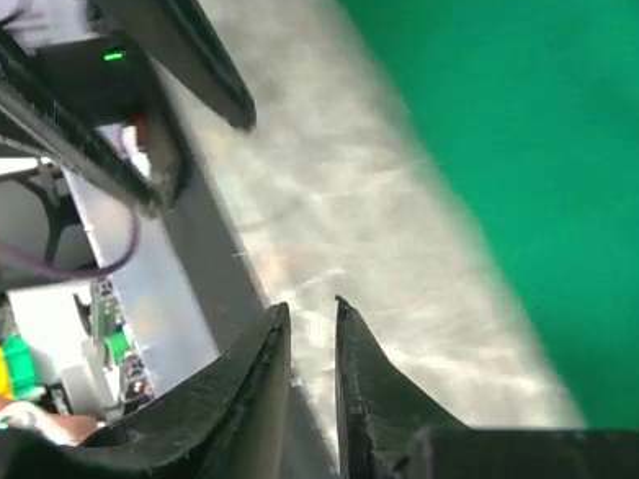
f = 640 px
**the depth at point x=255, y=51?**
31 cm.

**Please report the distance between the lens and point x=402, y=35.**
21 cm.

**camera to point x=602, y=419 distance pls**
18 cm.

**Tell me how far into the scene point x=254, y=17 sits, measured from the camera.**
30 cm.

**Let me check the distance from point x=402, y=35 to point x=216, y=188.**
23 cm.

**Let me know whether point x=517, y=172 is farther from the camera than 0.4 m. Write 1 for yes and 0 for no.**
0

